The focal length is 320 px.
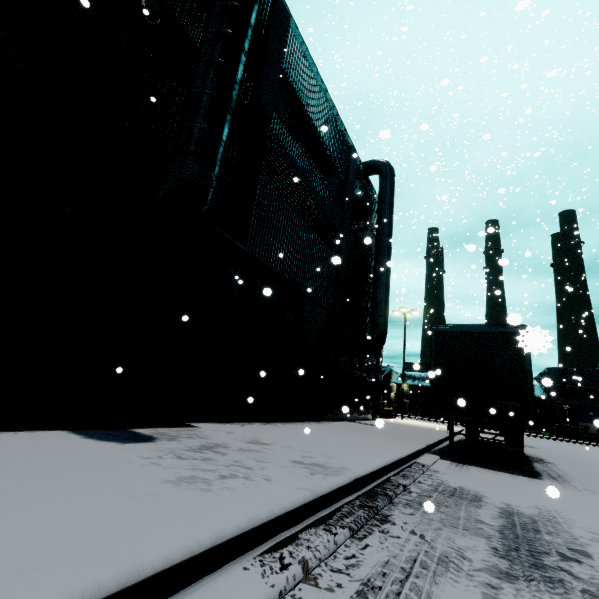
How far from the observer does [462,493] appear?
5.58 m

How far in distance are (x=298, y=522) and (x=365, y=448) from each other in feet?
15.8

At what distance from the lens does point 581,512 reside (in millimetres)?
5488

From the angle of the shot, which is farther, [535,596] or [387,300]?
[387,300]

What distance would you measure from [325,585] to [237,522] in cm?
75

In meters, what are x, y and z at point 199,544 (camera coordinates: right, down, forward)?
(-0.62, 1.52, 1.99)

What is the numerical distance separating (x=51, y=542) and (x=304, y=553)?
1730 mm

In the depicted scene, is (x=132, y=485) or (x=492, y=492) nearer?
(x=132, y=485)

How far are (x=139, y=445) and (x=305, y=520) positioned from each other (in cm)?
268

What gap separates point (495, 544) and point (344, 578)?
7.08 feet

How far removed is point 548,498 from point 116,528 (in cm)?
756

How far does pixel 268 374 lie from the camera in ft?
35.4

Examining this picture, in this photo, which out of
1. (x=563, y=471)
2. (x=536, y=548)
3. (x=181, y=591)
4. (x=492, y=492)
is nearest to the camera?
(x=181, y=591)

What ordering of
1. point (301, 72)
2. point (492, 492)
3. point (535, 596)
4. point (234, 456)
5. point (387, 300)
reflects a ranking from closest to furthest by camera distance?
1. point (535, 596)
2. point (234, 456)
3. point (492, 492)
4. point (301, 72)
5. point (387, 300)

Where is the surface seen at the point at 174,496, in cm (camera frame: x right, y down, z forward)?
(-109, 171, 277)

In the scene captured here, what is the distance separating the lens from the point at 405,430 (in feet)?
51.2

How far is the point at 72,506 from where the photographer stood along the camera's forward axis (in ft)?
7.49

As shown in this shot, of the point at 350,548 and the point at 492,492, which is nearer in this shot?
the point at 350,548

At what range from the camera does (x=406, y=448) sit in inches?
325

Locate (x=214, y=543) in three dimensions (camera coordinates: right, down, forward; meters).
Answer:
(-0.55, 1.58, 2.08)

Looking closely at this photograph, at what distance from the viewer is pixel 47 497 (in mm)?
2402

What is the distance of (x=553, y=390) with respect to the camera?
49.1 m

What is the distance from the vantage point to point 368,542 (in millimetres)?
3058
